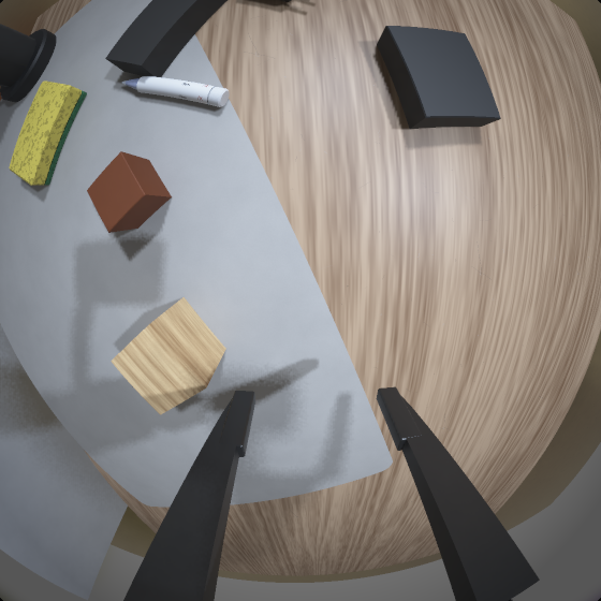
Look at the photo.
Operator: What's the distance to the block at (171, 357) from the camera position, in cm? Roughly is fine. Tell me briefly.
Robot: 13 cm or so.
Operator: What is the direct line distance between the spot at (269, 526) and the box at (437, 77), in cm? Roughly is fine. Tell me briefly.
Robot: About 51 cm.
Operator: Camera distance of the sponge at (56, 140), in cm? Roughly is fine. Answer in a sentence.
Robot: I'd estimate 12 cm.
Operator: Tell me the distance from the camera to the marker at (180, 89). Use cm. Roughly is fine. Answer in a sentence.
Robot: The camera is 12 cm from the marker at (180, 89).
Operator: Estimate the camera's range to the spot at (393, 136). Use cm. Roughly is fine. Answer in a sentence.
Robot: The depth is 14 cm.
Operator: Quick one: depth of the box at (437, 77), in cm? Roughly is fine. Tell me briefly.
Robot: 10 cm from the camera.
Operator: Measure the straight-line distance from the spot at (276, 275) to the block at (171, 357). Use cm. Roughly is fine. Tell me briefly.
Robot: Best guess: 8 cm.
Operator: the spot at (269, 526) vs the spot at (276, 275), which is further away
Answer in a sentence.
Robot: It would be the spot at (269, 526).
